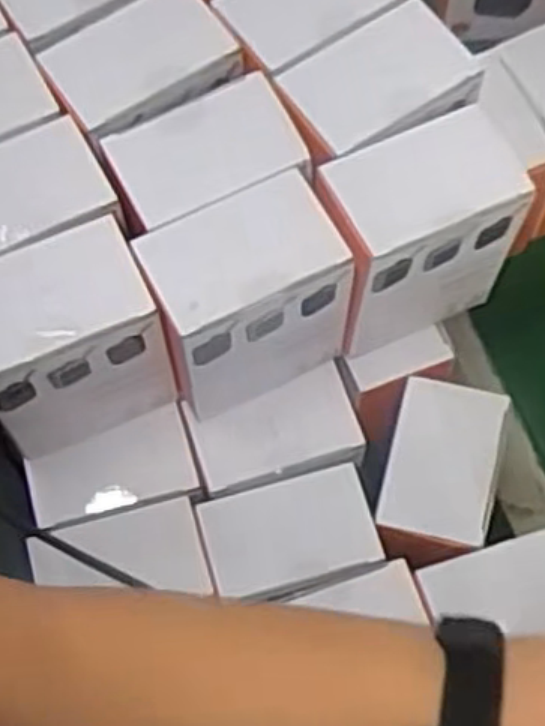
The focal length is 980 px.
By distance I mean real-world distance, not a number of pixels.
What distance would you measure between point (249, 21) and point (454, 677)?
0.388 meters

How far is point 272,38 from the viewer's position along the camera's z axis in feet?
1.848

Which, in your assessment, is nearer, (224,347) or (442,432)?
(224,347)

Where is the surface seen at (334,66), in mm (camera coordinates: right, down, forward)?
(33, -159, 557)

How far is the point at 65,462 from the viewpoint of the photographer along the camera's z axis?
0.588 metres

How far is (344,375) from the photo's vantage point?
600mm

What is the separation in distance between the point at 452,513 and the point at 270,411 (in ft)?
0.407

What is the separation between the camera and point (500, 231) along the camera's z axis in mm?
545

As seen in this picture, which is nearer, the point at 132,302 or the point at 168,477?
the point at 132,302

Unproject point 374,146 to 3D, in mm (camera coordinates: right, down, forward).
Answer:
(54, -113, 536)

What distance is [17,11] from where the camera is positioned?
0.592m

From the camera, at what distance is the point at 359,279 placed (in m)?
0.514

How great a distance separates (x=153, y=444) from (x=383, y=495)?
0.140 metres

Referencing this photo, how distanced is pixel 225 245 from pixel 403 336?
0.149 metres

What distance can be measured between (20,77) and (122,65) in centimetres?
5.6

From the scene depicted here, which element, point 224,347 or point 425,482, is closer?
point 224,347

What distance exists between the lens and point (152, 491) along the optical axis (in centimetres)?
57.4

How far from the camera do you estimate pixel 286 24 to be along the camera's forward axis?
56.6 centimetres

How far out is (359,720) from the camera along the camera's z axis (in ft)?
1.088

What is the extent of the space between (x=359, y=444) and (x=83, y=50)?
27.1 cm

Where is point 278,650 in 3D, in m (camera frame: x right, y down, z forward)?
(0.002, 0.101, 0.338)
